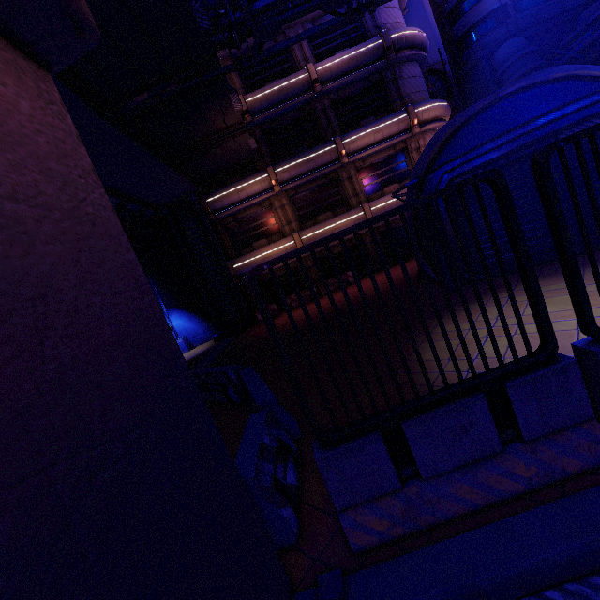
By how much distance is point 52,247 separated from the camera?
1585 mm

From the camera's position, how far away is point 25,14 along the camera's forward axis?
6.26 ft

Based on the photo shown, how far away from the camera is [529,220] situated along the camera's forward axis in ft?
28.2

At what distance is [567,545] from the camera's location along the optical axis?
2.22m

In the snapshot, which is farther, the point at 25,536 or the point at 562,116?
the point at 562,116

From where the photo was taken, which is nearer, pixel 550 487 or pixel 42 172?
pixel 42 172

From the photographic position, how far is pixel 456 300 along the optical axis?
28.3 ft

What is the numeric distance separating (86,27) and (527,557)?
5.21 meters

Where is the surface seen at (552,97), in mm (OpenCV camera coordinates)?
(6438, -5172, 7645)

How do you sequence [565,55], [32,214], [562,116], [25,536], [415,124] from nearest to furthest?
1. [25,536]
2. [32,214]
3. [562,116]
4. [415,124]
5. [565,55]

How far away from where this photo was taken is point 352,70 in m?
19.5

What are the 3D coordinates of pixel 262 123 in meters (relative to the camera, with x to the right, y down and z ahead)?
(-2.52, -12.01, 20.39)

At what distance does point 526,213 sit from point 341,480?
9361 mm

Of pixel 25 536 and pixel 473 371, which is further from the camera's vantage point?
pixel 473 371

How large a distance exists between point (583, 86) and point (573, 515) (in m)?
10.0

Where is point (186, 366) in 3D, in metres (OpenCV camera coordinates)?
(-0.93, 0.54, 2.46)

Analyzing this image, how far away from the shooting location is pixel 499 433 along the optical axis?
2.83m

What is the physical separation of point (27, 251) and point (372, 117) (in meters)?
23.3

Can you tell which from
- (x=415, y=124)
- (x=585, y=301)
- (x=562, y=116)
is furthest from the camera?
(x=415, y=124)

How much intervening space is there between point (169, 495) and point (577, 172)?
11017mm

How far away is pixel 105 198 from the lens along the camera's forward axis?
228cm

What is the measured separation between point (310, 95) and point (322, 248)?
9.95 meters

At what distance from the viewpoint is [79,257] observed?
175 cm
